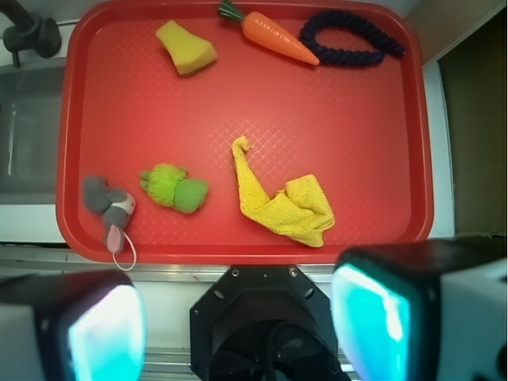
The estimated depth of the fuzzy light-green plush toy @ <175, 188> from the camera is 10.6 inches.
From the lens, the grey mouse toy @ <108, 208> is about 10.3 inches away.
The breadth of the green sponge @ <185, 48> is about 1.5 inches.
The distance between the lens and the green sponge @ <185, 48> is 11.2 inches.
The depth of the crumpled yellow cloth @ <286, 205> is 9.9 inches.
